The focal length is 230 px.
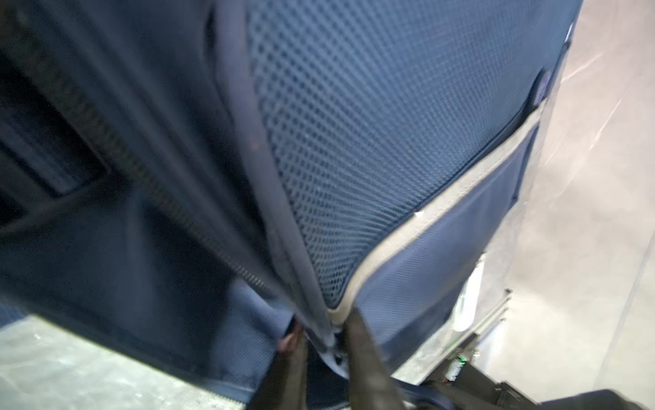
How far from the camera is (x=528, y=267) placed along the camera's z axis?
1.903 feet

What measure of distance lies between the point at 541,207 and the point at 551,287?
0.590 ft

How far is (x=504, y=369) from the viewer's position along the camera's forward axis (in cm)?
64.3

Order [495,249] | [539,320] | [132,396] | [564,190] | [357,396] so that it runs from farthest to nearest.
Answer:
[539,320] → [564,190] → [495,249] → [132,396] → [357,396]

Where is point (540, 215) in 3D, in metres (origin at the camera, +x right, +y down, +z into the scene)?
(0.516, 0.042, 0.552)

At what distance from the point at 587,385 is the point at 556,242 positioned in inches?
11.87

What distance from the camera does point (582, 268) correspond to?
503 millimetres

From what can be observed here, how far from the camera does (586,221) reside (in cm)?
49.3

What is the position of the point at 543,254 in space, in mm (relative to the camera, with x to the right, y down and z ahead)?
(525, 131, 553)

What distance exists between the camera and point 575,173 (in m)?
0.502

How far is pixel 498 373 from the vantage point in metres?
0.653

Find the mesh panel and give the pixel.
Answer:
[354, 142]

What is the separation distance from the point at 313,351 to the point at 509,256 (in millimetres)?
624

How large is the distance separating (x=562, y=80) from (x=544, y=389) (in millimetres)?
698

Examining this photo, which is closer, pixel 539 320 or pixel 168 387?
pixel 168 387

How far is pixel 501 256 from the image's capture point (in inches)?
19.76

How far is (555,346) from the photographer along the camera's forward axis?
55.2 centimetres

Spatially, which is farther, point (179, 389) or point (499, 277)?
point (499, 277)
